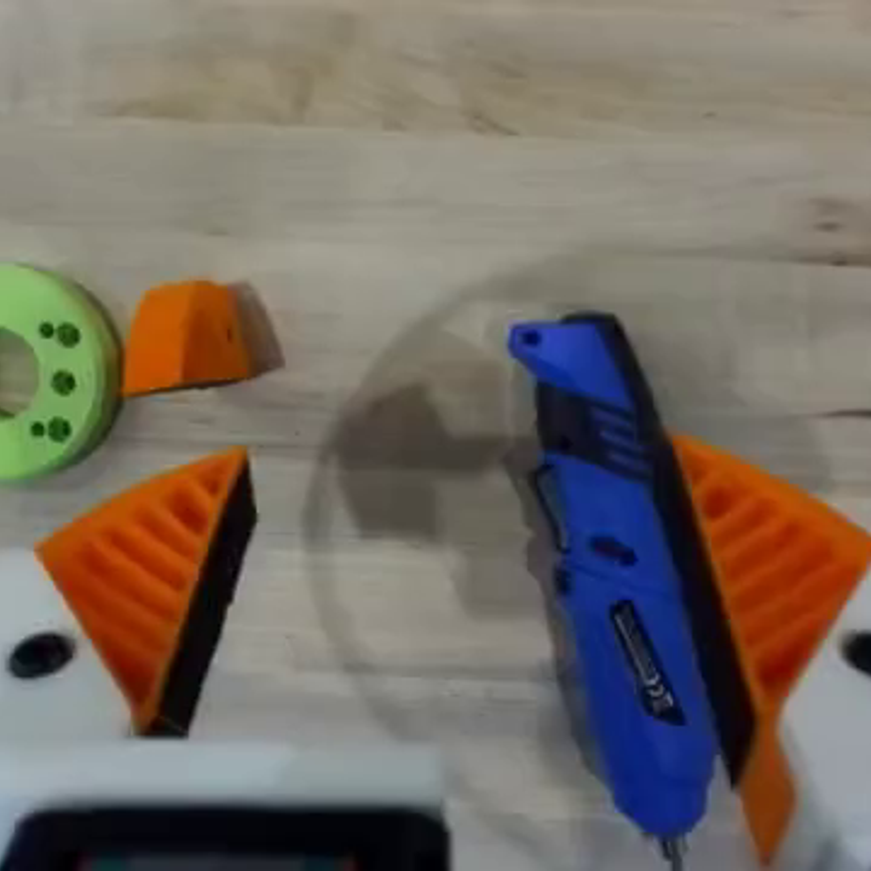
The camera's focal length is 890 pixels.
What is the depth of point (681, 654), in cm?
33.0
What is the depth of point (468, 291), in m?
0.362
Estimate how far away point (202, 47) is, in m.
0.360
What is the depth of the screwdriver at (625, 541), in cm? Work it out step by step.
Physical span ≈ 19.7 cm
Edge pixels: (570, 318), (696, 823)
Apparent span = sqrt((696 - 570)^2 + (823 - 318)^2) = 520 px
Distance from the camera = focal length * physical span / apparent span = 890 * 19.7 / 520 = 33.7 cm
